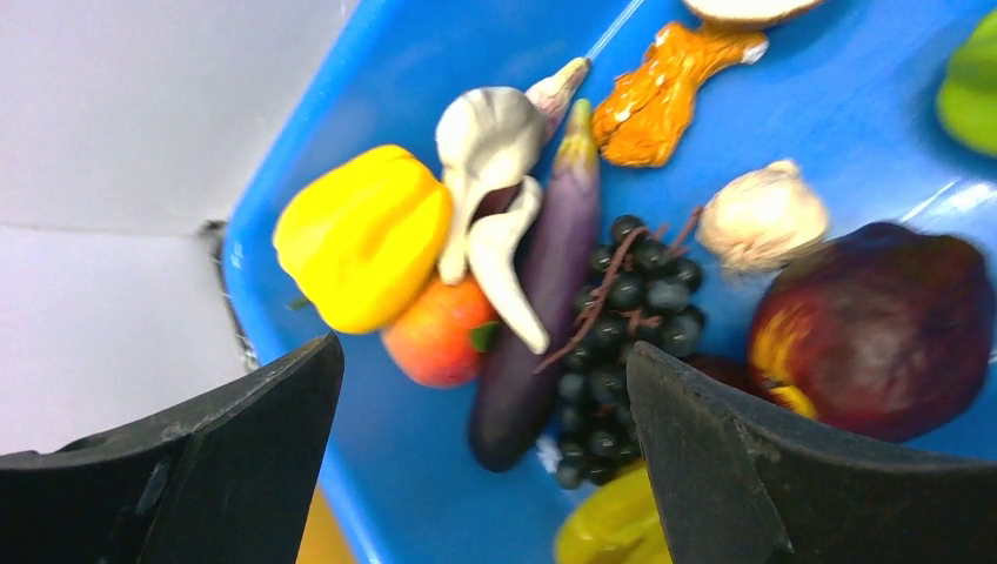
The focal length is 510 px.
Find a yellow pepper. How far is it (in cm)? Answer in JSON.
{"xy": [361, 228], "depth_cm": 24.3}
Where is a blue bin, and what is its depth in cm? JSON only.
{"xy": [825, 106], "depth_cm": 22.7}
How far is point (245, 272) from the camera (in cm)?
27.0
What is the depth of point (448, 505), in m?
0.254
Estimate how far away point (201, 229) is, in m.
0.539
